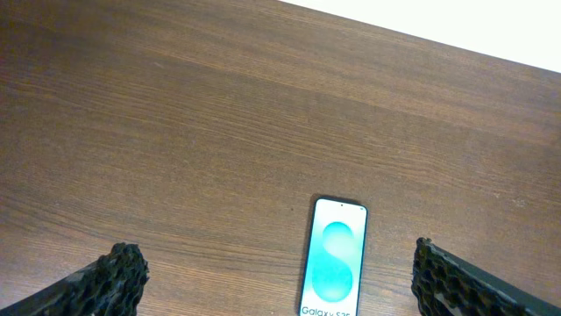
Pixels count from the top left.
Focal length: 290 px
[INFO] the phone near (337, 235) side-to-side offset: 77 mm to the right
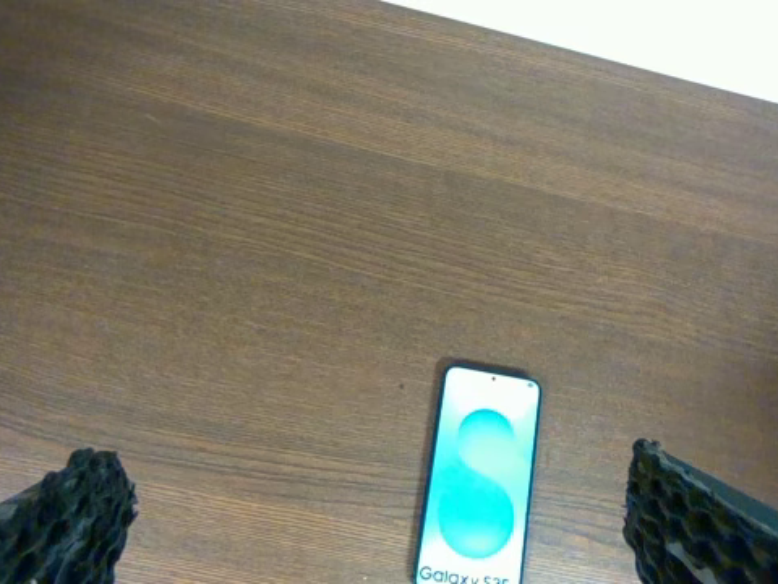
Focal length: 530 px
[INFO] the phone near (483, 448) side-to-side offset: 74 mm to the right
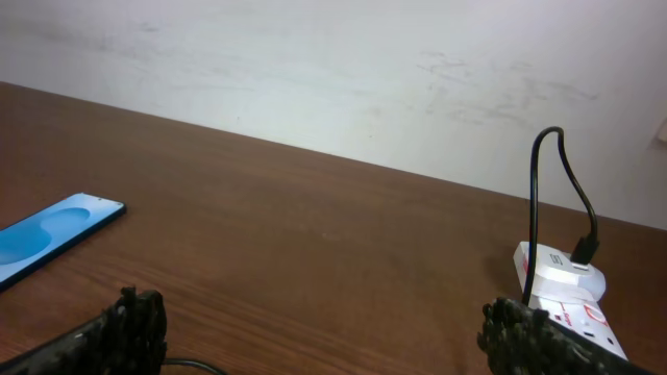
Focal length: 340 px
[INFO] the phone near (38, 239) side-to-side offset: 300 mm to the left
